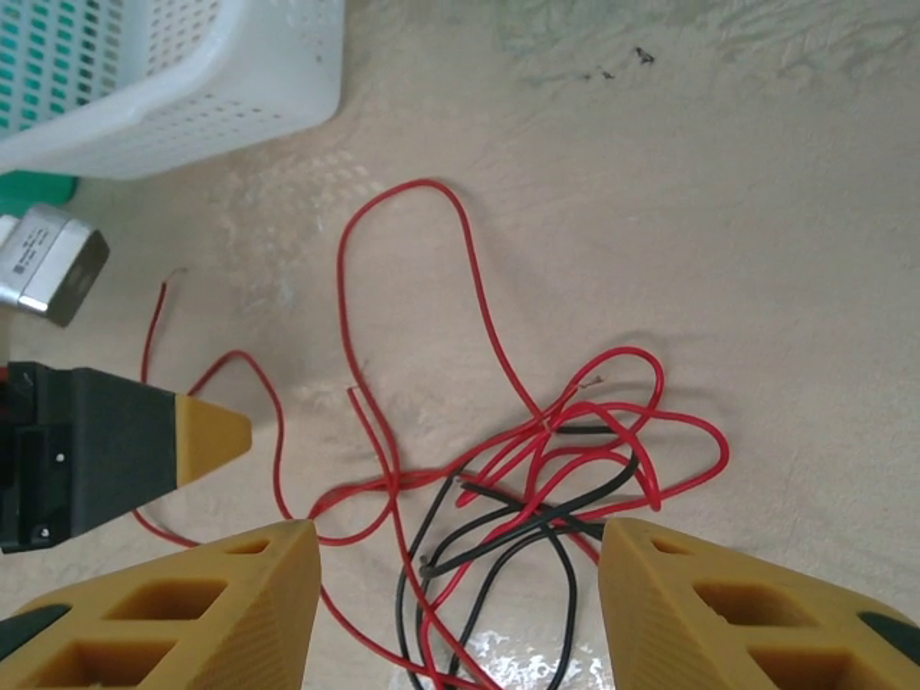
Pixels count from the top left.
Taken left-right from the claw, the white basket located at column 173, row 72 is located 11.3cm left.
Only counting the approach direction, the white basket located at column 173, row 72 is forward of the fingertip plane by 17.3cm.
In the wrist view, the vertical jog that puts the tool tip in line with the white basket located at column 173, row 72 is 6.8cm up.
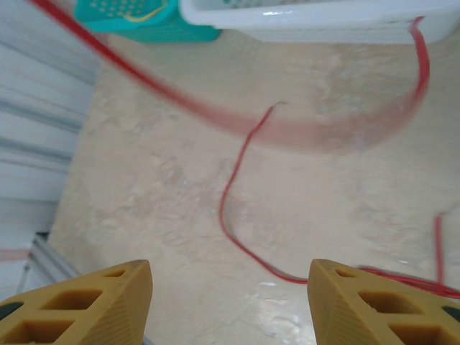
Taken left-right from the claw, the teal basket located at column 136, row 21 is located 10.9cm left.
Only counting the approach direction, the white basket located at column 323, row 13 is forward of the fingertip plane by 15.2cm.
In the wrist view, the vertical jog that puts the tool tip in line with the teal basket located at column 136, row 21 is 8.0cm up.
